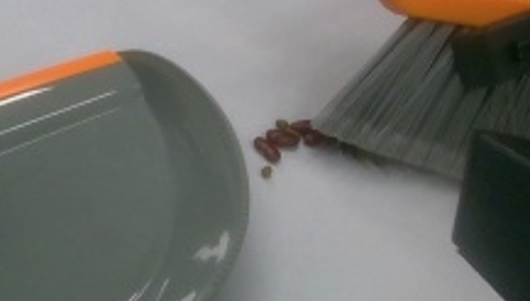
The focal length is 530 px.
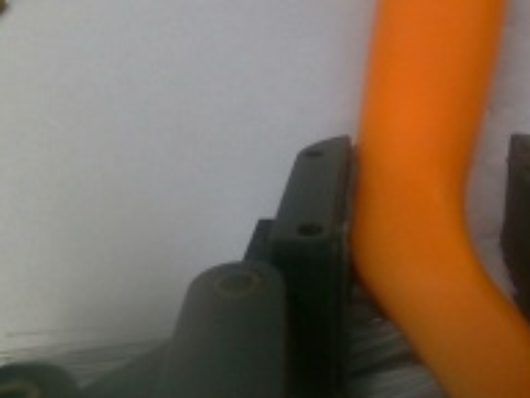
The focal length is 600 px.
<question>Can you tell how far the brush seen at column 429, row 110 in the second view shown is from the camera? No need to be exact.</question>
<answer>Its depth is about 0.09 metres.</answer>
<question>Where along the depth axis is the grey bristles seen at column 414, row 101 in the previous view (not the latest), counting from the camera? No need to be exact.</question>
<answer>The depth is 0.24 metres.</answer>
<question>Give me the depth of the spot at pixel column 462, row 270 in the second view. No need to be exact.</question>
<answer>0.08 metres.</answer>
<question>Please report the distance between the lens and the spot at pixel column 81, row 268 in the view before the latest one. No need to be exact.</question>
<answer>Its depth is about 0.18 metres.</answer>
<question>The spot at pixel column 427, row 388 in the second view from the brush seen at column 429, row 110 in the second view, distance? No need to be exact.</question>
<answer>Estimated: 0.04 metres.</answer>
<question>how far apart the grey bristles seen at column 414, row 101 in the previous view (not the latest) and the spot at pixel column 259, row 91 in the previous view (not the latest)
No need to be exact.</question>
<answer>Around 0.07 metres.</answer>
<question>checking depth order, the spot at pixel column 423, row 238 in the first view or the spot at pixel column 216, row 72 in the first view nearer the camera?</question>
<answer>The spot at pixel column 423, row 238 in the first view.</answer>
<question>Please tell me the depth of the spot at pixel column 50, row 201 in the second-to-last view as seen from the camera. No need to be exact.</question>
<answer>It's roughly 0.19 metres from the lens.</answer>
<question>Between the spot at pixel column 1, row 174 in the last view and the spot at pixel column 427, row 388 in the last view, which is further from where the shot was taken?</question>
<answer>Farther: the spot at pixel column 1, row 174 in the last view</answer>
